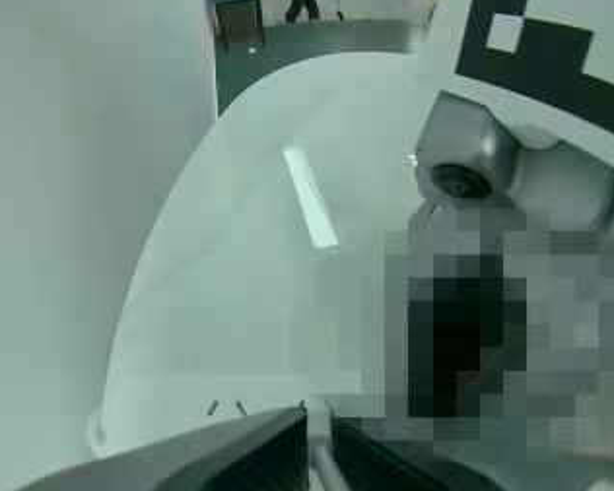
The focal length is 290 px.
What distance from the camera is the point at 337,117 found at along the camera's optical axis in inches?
12.13

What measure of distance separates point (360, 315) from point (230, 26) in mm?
2781

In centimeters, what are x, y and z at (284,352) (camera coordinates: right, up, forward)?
(-1.4, -6.8, 17.8)

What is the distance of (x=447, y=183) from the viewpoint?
0.320ft

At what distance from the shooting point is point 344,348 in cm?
18.1

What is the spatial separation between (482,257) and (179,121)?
2.384 feet

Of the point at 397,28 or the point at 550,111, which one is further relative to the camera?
the point at 397,28

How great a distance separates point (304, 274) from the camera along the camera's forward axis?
21.0 centimetres

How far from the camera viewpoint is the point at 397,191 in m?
0.26

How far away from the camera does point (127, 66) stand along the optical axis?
1.166ft

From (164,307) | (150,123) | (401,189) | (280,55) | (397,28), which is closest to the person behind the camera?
(164,307)

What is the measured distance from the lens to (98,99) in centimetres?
26.3

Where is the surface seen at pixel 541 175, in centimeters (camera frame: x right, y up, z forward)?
(7.6, 2.4, 7.8)

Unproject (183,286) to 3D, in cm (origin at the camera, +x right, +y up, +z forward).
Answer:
(-8.9, -2.9, 19.9)

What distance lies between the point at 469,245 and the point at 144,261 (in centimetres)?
21.6

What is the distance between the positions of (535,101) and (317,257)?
17.0 centimetres

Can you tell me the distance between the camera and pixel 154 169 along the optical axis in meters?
0.42

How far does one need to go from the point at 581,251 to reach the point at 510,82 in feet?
0.20

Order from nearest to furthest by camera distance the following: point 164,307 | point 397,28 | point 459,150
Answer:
point 459,150 → point 164,307 → point 397,28

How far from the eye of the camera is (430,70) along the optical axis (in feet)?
0.30

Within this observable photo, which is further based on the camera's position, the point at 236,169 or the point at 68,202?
the point at 236,169

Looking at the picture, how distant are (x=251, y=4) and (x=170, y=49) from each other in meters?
2.00

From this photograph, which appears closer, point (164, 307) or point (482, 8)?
point (482, 8)
